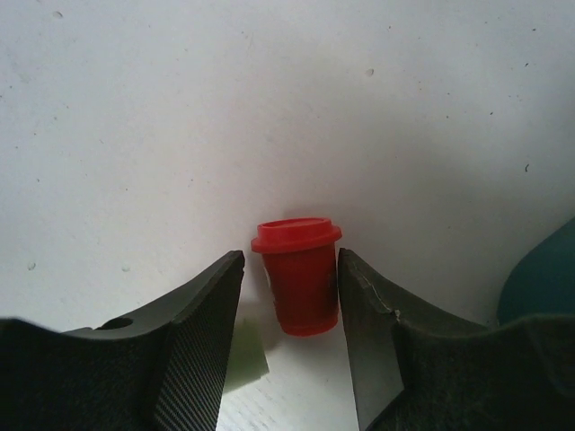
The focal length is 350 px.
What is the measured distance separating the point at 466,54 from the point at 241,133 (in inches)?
4.34

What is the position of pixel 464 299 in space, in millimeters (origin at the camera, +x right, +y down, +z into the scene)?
(76, 36, 153)

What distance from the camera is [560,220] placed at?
0.504 feet

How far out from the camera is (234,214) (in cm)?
16.1

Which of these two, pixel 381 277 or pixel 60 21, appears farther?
pixel 60 21

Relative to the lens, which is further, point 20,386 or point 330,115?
point 330,115

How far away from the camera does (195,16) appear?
16.9 centimetres

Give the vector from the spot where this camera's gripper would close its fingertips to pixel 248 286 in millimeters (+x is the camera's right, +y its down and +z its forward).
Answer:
(-13, 13, 9)

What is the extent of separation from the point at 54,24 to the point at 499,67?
0.215 m

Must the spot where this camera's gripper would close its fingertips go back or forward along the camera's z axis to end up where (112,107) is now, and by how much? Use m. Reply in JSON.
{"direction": "forward", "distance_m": 0.018}

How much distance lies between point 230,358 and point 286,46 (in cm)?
14.6

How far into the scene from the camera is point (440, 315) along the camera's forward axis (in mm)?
78

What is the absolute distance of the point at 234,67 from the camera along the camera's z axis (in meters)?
0.166

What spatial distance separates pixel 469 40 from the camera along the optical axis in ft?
0.530

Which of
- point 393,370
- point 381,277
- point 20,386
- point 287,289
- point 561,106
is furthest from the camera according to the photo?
point 561,106

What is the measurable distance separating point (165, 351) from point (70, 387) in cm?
2.2

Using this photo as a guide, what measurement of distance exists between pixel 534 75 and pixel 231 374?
19.2cm

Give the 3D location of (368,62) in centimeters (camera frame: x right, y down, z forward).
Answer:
(3.6, -7.2, 16.3)

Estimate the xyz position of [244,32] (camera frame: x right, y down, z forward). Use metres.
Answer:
(-0.022, -0.088, 0.167)

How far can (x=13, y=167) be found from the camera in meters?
0.168

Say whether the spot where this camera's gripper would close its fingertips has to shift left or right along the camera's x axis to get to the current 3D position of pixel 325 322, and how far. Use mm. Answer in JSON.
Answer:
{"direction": "right", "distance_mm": 19}

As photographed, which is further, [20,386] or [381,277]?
[381,277]

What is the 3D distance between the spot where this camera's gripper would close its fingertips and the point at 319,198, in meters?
0.034

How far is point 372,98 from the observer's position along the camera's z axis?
162mm

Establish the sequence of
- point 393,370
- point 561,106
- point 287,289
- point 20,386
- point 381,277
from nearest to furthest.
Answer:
point 20,386
point 393,370
point 381,277
point 287,289
point 561,106

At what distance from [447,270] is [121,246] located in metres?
0.148

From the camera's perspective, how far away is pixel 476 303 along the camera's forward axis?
0.153 metres
